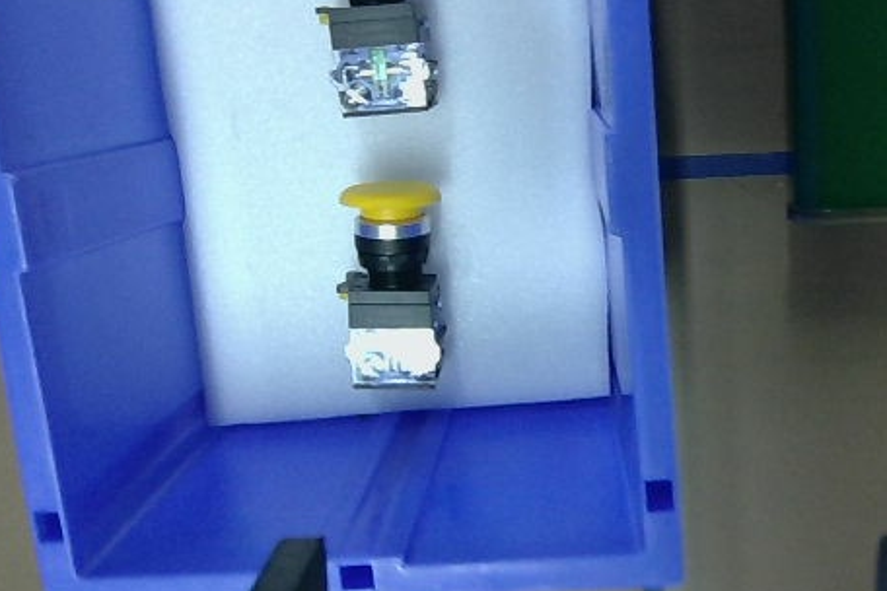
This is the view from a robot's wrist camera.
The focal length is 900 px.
[request] Up-down offset from the TCP line to the yellow cap at (390, 203), per the wrist camera?
A) 0.048 meters down B) 0.048 meters up
[reply] B) 0.048 meters up
[request] Align with the yellow cap at (390, 203): left or right?
A) right B) left
[reply] B) left
[request] gripper pushed 0.1 meters where it points... still short of the yellow cap at (390, 203)?
A) Yes B) No
[reply] A) Yes
